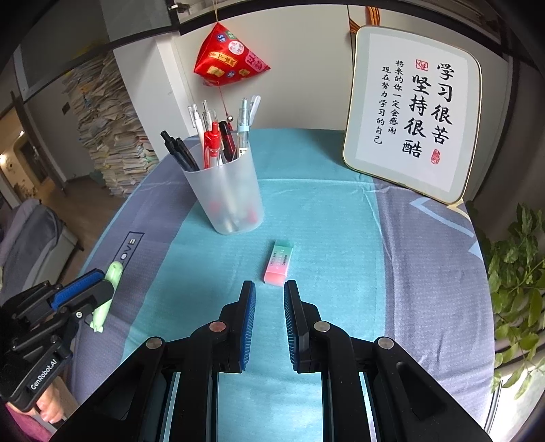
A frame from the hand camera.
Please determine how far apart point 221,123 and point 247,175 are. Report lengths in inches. My estimate is 2.8 in.
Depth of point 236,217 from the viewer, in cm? Point 236,217 sits about 22.2 cm away.
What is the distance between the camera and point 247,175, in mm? That's 192 mm.
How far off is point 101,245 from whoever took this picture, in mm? 272 mm or so.
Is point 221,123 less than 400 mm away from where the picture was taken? yes
